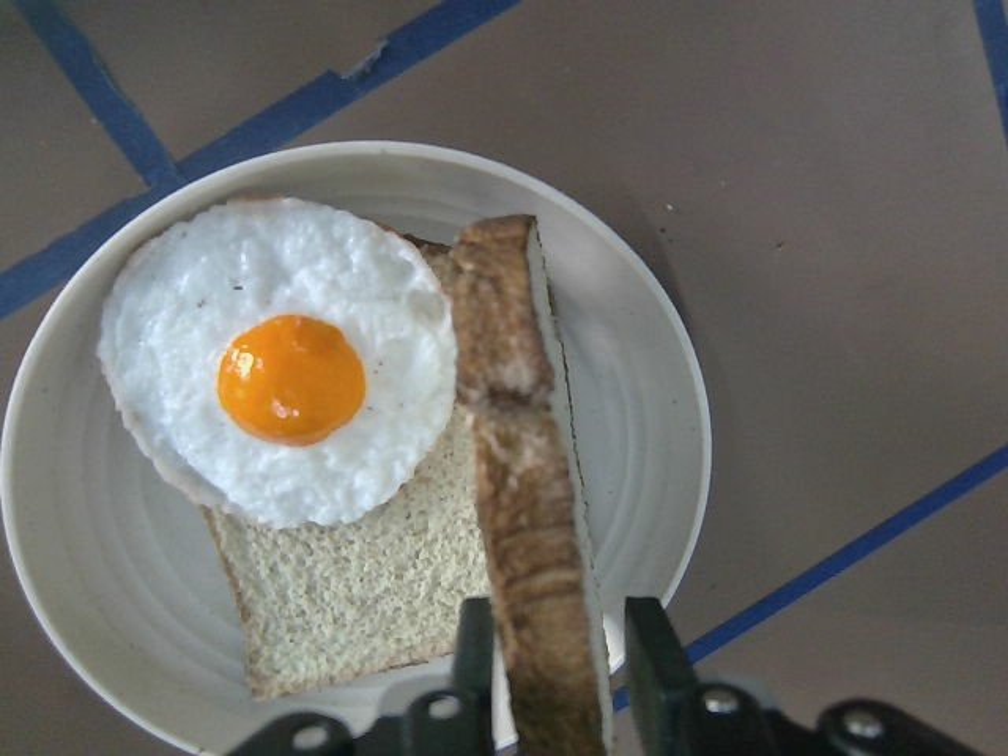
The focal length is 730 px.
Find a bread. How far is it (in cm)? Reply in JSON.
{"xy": [529, 507], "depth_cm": 11.8}
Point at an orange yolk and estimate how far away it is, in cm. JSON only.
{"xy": [292, 374], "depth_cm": 18.1}
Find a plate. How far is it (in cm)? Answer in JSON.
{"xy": [114, 555], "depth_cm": 21.2}
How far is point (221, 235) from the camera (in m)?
0.180
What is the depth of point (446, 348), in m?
0.199
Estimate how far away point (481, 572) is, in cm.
22.9
